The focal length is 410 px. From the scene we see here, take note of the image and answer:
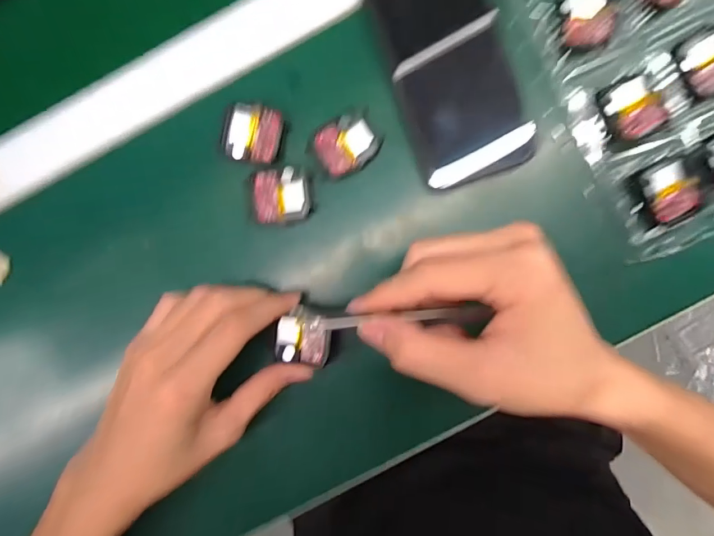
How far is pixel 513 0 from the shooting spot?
285 mm

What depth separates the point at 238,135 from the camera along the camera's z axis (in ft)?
0.947

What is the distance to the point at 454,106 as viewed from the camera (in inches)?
11.06

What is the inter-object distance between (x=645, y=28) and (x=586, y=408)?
0.855ft

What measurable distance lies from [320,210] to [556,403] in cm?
19.5

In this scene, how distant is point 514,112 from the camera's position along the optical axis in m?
0.286

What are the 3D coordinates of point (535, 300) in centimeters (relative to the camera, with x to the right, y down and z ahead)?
(8.1, 1.5, 18.8)

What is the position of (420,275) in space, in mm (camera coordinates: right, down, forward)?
(31, 3, 202)

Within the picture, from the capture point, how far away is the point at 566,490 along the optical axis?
1.522 ft

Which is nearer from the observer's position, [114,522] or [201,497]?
[114,522]

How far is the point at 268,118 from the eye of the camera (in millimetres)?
287

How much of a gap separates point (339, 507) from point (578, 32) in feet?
1.651

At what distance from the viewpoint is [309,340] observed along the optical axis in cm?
27.4

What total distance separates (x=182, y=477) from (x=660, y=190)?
0.359 metres

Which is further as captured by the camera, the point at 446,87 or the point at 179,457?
the point at 446,87

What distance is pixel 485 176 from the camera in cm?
29.8

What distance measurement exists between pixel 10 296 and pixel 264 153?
1.028 feet

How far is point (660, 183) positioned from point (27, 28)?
4.682 feet

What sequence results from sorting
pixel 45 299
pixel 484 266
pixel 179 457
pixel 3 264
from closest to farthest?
pixel 484 266 → pixel 179 457 → pixel 3 264 → pixel 45 299

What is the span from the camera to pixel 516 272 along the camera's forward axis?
0.614ft

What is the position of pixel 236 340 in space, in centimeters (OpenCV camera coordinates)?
(-7.0, 4.2, 24.0)

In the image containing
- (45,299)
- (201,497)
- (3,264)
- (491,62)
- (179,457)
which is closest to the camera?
(179,457)

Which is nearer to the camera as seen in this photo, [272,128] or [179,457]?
[179,457]
